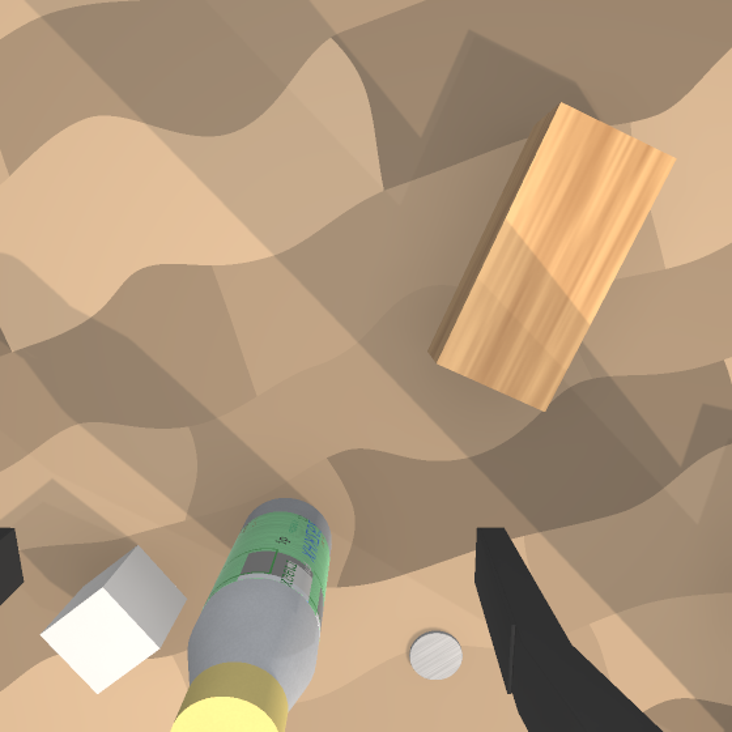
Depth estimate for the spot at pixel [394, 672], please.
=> 27.1 cm
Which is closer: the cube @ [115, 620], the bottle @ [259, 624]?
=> the bottle
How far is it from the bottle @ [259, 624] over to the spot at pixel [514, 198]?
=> 16.9 cm
